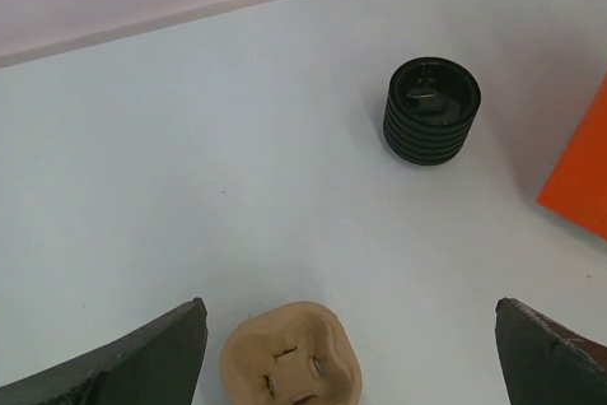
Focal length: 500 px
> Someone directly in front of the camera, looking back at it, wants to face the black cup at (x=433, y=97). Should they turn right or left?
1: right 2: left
2
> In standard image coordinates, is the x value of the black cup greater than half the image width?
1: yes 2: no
1
